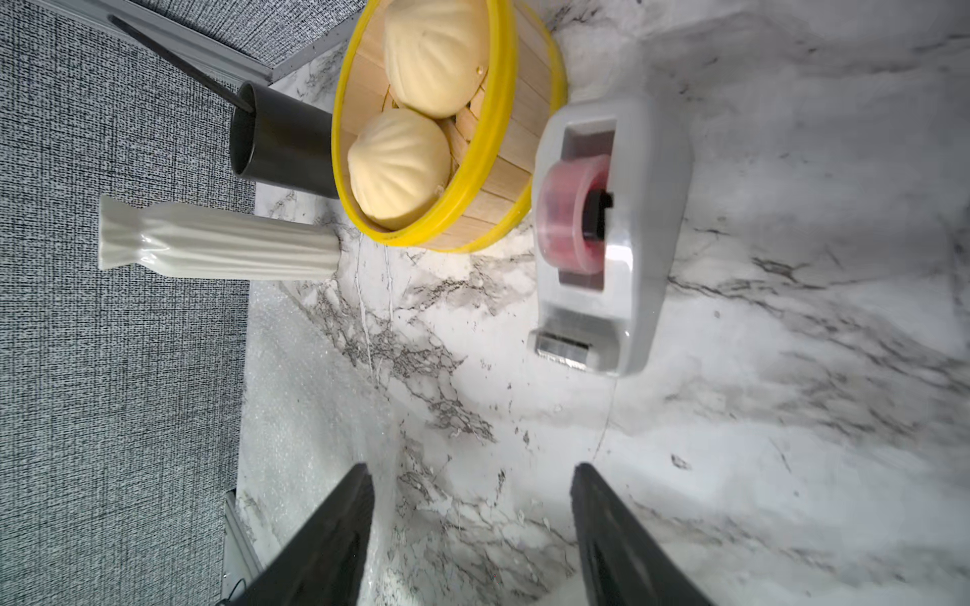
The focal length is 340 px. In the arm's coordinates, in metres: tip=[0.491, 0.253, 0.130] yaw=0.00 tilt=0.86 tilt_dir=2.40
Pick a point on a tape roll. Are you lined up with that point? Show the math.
Tape roll: at (574, 253)
Where the gripper would land if it went straight down: (613, 410)
Error right in the image ≈ 0.004 m
Error up in the image ≈ 0.070 m
Image right, in the arm's axes = (cos(yaw), sin(yaw)) = (cos(0.00), sin(0.00)) = (1.000, 0.000)
Image up, in the arm's axes = (-sin(yaw), cos(yaw)) = (0.000, 1.000)
Move = error right × image right + error up × image up = 0.004 × (1.000, 0.000) + 0.070 × (0.000, 1.000) = (0.004, 0.070) m
New position = tip + move = (0.491, 0.253) + (0.004, 0.070) = (0.495, 0.323) m
Length of the move = √(0.004² + 0.070²) = 0.070 m
Lined up (within 0.02 m)? 0.070 ≥ 0.02, so no
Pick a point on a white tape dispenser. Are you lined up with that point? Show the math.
White tape dispenser: at (614, 158)
Where the gripper would land if it went straight down: (613, 410)
Error right in the image ≈ 0.021 m
Error up in the image ≈ 0.103 m
Image right, in the arm's axes = (cos(yaw), sin(yaw)) = (cos(0.00), sin(0.00)) = (1.000, 0.000)
Image up, in the arm's axes = (-sin(yaw), cos(yaw)) = (0.000, 1.000)
Move = error right × image right + error up × image up = 0.021 × (1.000, 0.000) + 0.103 × (0.000, 1.000) = (0.021, 0.103) m
New position = tip + move = (0.491, 0.253) + (0.021, 0.103) = (0.512, 0.356) m
Length of the move = √(0.021² + 0.103²) = 0.105 m
Lined up (within 0.02 m)? 0.105 ≥ 0.02, so no
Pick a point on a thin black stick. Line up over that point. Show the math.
Thin black stick: at (240, 104)
Where the gripper would land if it went straight down: (613, 410)
Error right in the image ≈ -0.242 m
Error up in the image ≈ 0.201 m
Image right, in the arm's axes = (cos(yaw), sin(yaw)) = (cos(0.00), sin(0.00)) = (1.000, 0.000)
Image up, in the arm's axes = (-sin(yaw), cos(yaw)) = (0.000, 1.000)
Move = error right × image right + error up × image up = -0.242 × (1.000, 0.000) + 0.201 × (0.000, 1.000) = (-0.242, 0.201) m
New position = tip + move = (0.491, 0.253) + (-0.242, 0.201) = (0.249, 0.454) m
Length of the move = √((-0.242)² + 0.201²) = 0.315 m
Already lined up (within 0.02 m)? 0.315 ≥ 0.02, so no
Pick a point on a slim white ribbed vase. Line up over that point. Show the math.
Slim white ribbed vase: at (187, 241)
Where the gripper would land if it went straight down: (613, 410)
Error right in the image ≈ -0.292 m
Error up in the image ≈ 0.103 m
Image right, in the arm's axes = (cos(yaw), sin(yaw)) = (cos(0.00), sin(0.00)) = (1.000, 0.000)
Image up, in the arm's axes = (-sin(yaw), cos(yaw)) = (0.000, 1.000)
Move = error right × image right + error up × image up = -0.292 × (1.000, 0.000) + 0.103 × (0.000, 1.000) = (-0.292, 0.103) m
New position = tip + move = (0.491, 0.253) + (-0.292, 0.103) = (0.199, 0.356) m
Length of the move = √((-0.292)² + 0.103²) = 0.310 m
Already lined up (within 0.02 m)? 0.310 ≥ 0.02, so no
